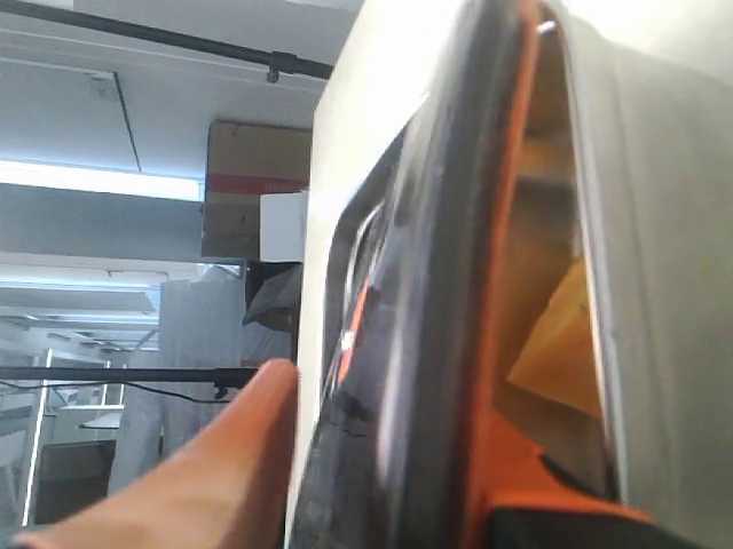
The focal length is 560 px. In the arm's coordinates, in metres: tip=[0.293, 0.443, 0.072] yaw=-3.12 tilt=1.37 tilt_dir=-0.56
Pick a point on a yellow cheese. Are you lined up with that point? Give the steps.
Yellow cheese: at (561, 343)
Spot straight below the gripper: (710, 403)
Error right in the image ≈ 0.000 m
Error up in the image ≈ 0.013 m
Image right, in the arm's axes = (cos(yaw), sin(yaw)) = (cos(-3.12), sin(-3.12)) = (-1.000, -0.022)
Image up, in the arm's axes = (-sin(yaw), cos(yaw)) = (0.022, -1.000)
Move = error right · image right + error up · image up = 0.000 · (-1.000, -0.022) + 0.013 · (0.022, -1.000) = (0.000, -0.013) m
New position = tip + move = (0.293, 0.443) + (0.000, -0.013) = (0.293, 0.430) m
Distance to move = √(0.000² + (-0.013)²) = 0.013 m
Lined up (within 0.02 m)? 0.013 < 0.02, so yes
